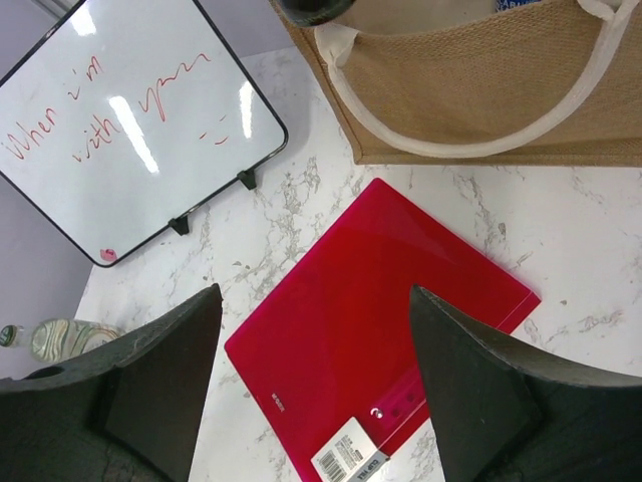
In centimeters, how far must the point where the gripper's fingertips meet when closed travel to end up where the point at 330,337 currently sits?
33.9

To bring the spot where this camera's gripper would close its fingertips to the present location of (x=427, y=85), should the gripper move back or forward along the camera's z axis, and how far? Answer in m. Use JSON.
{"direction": "forward", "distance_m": 0.166}

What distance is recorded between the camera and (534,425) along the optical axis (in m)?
0.06

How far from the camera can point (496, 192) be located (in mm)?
442

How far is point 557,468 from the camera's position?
0.06m

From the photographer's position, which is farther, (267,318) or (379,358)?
(267,318)

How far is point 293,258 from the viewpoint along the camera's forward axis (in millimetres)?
539

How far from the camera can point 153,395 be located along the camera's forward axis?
0.09 meters

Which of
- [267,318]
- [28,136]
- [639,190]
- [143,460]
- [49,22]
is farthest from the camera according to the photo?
[49,22]

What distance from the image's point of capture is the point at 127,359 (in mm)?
81

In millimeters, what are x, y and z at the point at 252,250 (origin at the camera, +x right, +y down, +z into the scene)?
(-98, 13, 576)

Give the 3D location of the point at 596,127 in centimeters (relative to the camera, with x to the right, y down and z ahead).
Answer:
(24.7, -10.2, 34.7)

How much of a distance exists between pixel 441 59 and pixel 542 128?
0.317 feet

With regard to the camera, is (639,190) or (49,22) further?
(49,22)

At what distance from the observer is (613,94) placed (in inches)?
11.97

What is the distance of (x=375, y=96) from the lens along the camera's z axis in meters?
0.37

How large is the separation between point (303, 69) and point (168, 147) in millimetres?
255

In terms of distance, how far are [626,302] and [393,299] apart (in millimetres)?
219

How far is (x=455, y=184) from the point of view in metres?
0.47

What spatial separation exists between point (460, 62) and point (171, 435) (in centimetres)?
28.9

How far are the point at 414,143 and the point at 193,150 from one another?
354 mm

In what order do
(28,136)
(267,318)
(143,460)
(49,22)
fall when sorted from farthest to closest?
(49,22), (28,136), (267,318), (143,460)

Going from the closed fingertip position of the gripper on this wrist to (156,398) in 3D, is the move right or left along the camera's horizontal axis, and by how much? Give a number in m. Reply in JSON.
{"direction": "left", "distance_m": 0.036}

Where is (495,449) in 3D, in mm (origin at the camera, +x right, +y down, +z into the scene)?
(35, 42, 78)

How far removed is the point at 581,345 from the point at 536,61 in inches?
10.15

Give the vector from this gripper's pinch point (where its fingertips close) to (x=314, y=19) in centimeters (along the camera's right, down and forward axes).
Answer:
(-0.1, -17.5, 12.2)

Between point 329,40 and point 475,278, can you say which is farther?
point 475,278
